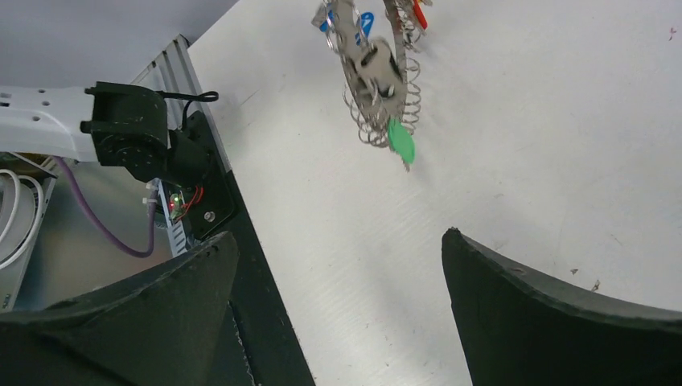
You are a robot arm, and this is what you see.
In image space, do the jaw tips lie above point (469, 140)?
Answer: no
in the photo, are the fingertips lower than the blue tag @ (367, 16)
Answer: yes
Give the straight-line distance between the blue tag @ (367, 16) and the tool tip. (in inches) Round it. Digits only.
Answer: 14
